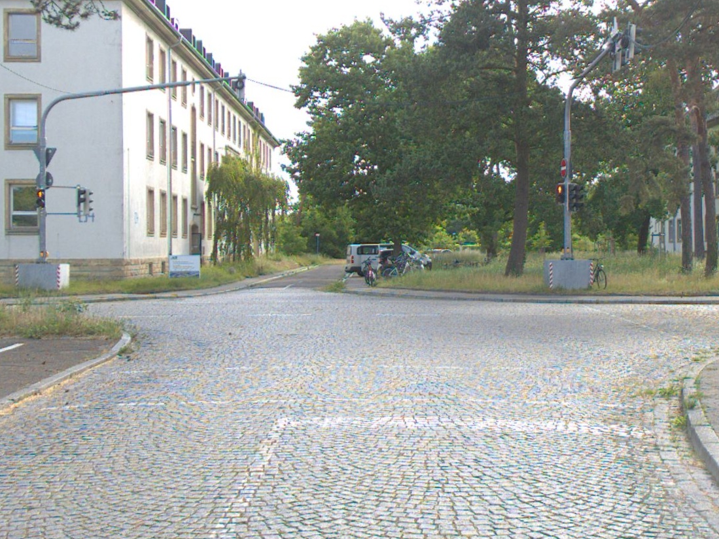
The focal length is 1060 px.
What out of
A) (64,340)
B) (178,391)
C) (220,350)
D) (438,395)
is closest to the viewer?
(438,395)

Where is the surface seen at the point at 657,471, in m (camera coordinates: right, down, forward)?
(2.15, 1.39, 7.53)

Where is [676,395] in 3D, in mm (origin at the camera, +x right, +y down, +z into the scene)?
(3450, 1311, 11301)

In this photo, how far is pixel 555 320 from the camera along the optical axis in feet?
74.3

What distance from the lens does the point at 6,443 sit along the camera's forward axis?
8.78 m

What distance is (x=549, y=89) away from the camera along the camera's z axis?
39.4 m

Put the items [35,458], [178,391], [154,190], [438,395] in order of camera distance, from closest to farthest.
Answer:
1. [35,458]
2. [438,395]
3. [178,391]
4. [154,190]

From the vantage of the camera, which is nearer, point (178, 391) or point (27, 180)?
point (178, 391)

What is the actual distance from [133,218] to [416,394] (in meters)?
37.9

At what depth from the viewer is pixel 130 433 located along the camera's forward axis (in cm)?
913

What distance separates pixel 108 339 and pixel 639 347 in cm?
852

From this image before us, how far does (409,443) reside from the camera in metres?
8.35

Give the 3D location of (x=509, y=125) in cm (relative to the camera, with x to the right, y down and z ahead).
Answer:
(610, -556, 4235)

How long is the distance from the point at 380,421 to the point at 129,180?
1550 inches

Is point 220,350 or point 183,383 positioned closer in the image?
point 183,383

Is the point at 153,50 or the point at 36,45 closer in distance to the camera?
the point at 36,45

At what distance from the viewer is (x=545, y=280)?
34.8 metres

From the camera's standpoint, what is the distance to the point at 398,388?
11406mm

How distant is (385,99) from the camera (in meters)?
51.5

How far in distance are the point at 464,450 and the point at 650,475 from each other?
1.42 metres

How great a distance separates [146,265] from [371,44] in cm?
1579

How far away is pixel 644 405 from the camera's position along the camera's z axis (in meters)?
10.6

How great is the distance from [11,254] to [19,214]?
1.68m
